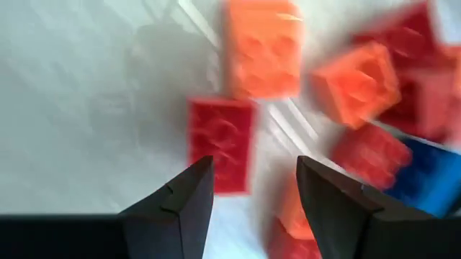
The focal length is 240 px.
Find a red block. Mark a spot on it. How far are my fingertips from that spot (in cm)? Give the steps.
Where the fingertips would meet: pixel (253, 169), depth ≈ 10.9 cm
Red block: pixel (220, 144), depth ≈ 11.2 cm
Forward = object depth − fingertip depth = 11.2 − 10.9 = 0.3 cm
Right of the fingertips ≈ -1.5 cm
Down from the fingertips ≈ -1.1 cm
Distance = √(forward² + right² + down²) = √(0.3² + (-1.5)² + (-1.1)²) = 1.9 cm
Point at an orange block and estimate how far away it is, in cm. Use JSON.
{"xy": [262, 50], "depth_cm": 10.9}
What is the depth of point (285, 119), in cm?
14.4
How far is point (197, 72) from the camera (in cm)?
12.6
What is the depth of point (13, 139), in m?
0.115
